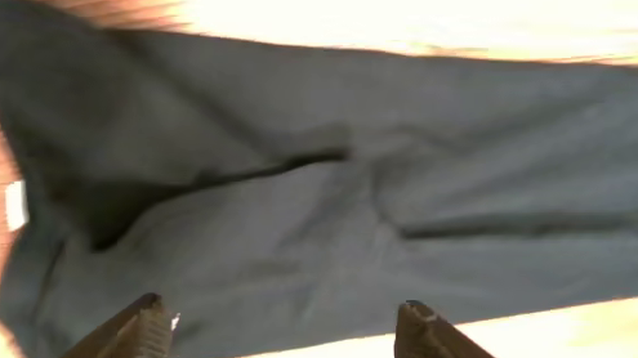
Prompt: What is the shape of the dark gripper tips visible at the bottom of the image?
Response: Tapered, with blunt, rounded ends

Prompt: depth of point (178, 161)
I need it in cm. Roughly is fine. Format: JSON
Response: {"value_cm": 24}

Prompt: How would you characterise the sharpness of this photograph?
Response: Blurry and soft overall

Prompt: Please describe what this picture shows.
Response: A blurry close view shows a dark grey piece of fabric lying creased on a light brown surface, with two dark gripper fingers at the lower edge.

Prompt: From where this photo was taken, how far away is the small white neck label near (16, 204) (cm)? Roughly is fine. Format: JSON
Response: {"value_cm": 22}

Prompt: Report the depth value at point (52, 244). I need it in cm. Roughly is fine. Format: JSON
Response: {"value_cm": 24}

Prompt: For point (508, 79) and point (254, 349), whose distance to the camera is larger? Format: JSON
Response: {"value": "point (254, 349)"}

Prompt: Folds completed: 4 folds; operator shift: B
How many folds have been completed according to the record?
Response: 4 folds

